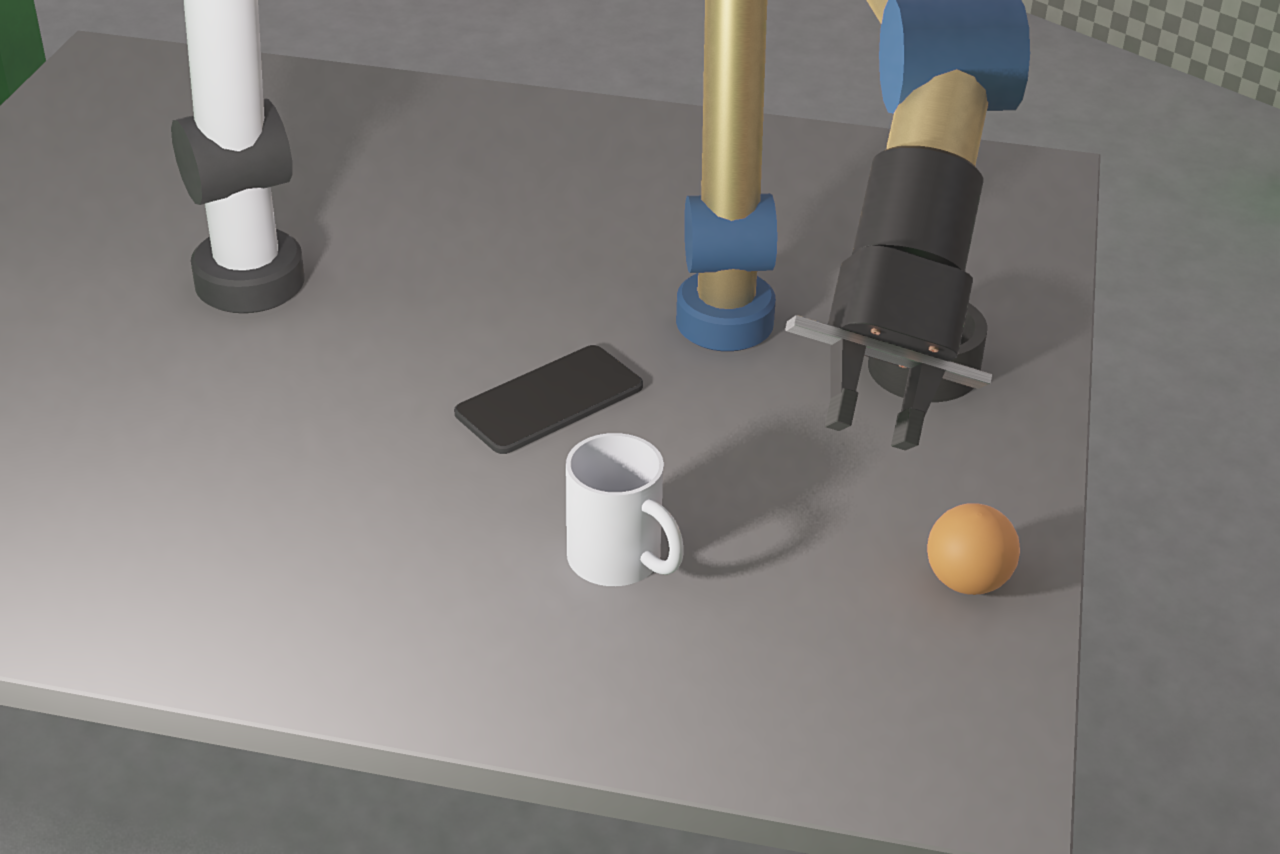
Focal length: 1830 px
Kindly provide the distance between the phone @ (547, 399) and point (239, 85).
A) 2 feet B) 1 foot
B) 1 foot
Depth to the phone @ (547, 399), please.
A) 9 feet B) 5 feet C) 17 feet
B) 5 feet
Give the depth of the mug @ (621, 520) relative to the camera.
A) 6 feet B) 3 feet C) 4 feet D) 2 feet
C) 4 feet
Can you tell me whether point (1101, 371) or point (287, 654) is closer to the camera?
A) point (1101, 371) B) point (287, 654)
B) point (287, 654)
Which is nearer to the camera, would you say: the ball @ (973, 549) or point (973, 152)?
A) point (973, 152) B) the ball @ (973, 549)
A) point (973, 152)
depth of point (239, 85)
[feet]
5 feet
Do you think point (730, 691) or point (850, 289) is closer to the camera?
A) point (730, 691) B) point (850, 289)
B) point (850, 289)
camera to point (1221, 46) distance pls
A) 23 feet B) 13 feet C) 41 feet D) 73 feet
B) 13 feet
